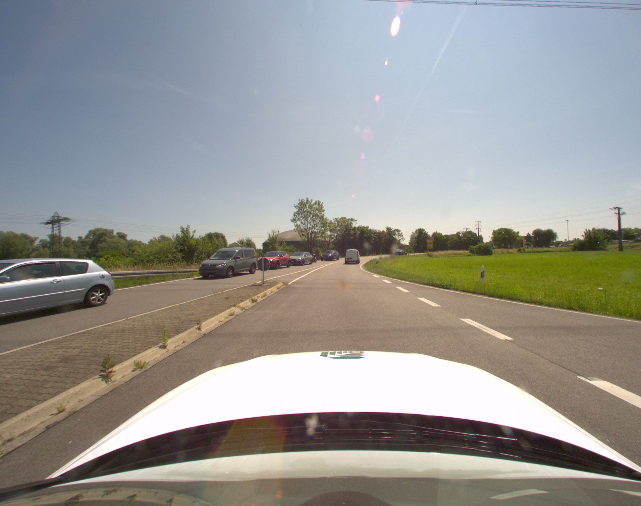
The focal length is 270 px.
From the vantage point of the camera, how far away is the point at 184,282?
14.2 m

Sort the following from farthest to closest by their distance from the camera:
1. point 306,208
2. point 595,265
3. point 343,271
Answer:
point 306,208, point 595,265, point 343,271

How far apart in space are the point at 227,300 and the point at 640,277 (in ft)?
71.2

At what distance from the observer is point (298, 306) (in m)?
7.67

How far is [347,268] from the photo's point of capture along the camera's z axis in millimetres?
24913

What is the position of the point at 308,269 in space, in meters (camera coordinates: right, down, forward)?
(-0.93, 1.39, 23.52)

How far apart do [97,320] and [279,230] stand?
2944 cm

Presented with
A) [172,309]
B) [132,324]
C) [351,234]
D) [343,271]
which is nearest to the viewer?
[132,324]

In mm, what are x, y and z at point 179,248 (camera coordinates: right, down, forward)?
(-14326, -516, 28522)

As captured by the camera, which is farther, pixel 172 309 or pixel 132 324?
pixel 172 309

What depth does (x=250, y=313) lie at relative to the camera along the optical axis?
705 centimetres

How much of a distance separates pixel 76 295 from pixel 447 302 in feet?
34.5

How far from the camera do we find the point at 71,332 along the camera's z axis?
562 cm

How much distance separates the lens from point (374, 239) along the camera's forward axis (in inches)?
2953

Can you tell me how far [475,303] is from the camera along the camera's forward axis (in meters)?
7.88

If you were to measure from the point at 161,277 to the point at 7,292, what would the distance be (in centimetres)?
912

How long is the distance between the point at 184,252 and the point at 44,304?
22784mm

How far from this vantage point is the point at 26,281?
6.86 m

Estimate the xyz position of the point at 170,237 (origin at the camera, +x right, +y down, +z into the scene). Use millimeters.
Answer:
(-15839, -1688, 29632)

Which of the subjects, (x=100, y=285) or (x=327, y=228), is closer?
(x=100, y=285)

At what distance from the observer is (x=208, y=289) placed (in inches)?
455

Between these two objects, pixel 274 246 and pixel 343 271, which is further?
pixel 274 246

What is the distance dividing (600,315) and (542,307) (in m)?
1.18
